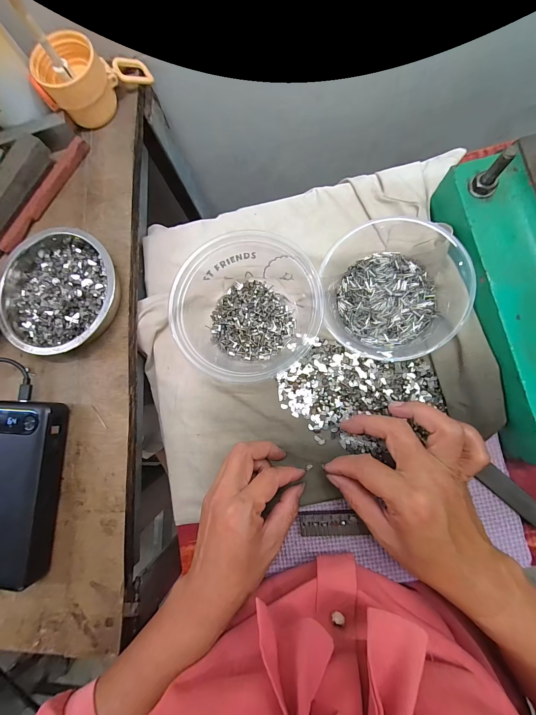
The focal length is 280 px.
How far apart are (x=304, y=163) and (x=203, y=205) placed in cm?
19.4

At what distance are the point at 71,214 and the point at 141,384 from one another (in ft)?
0.67

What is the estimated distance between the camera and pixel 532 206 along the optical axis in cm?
22.9

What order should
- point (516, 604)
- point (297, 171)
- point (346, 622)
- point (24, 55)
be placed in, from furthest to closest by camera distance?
point (297, 171), point (24, 55), point (346, 622), point (516, 604)

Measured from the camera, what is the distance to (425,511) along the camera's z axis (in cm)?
18.1

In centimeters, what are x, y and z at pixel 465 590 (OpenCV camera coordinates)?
(12.8, 15.1, 18.5)

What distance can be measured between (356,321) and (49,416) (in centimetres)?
29.9

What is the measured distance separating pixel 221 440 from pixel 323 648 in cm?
16.7

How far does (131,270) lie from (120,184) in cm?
9.8

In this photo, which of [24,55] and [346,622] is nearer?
[346,622]

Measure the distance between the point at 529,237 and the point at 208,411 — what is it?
1.034 feet

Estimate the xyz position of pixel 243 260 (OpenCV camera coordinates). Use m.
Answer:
(-0.028, -0.109, 0.322)

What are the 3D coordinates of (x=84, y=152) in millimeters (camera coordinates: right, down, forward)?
(-205, -229, 319)

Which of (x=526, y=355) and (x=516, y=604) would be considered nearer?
(x=516, y=604)

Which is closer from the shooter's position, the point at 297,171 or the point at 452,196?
the point at 452,196

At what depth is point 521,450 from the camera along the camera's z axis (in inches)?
9.04

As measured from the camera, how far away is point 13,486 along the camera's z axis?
258mm

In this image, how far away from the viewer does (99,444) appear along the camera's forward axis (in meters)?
0.27

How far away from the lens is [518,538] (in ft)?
0.79

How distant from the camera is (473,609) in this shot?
0.607ft

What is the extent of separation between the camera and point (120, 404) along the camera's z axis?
0.897 ft

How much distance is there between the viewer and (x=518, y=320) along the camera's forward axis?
22.4cm

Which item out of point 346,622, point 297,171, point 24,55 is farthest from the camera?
point 297,171
